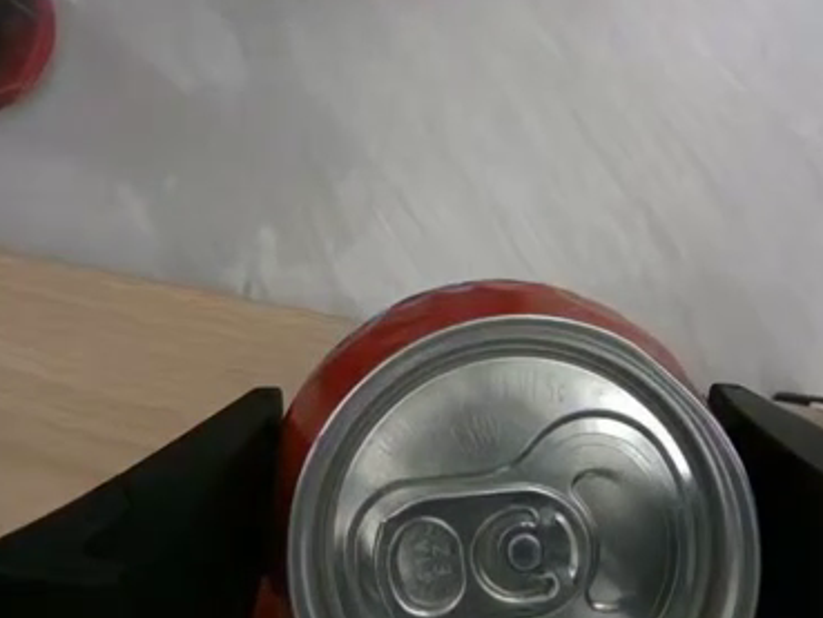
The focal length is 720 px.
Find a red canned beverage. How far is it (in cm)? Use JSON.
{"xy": [520, 507], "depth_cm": 7.9}
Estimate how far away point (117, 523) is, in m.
0.065
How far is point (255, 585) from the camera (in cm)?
8.6
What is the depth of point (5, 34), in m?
0.264
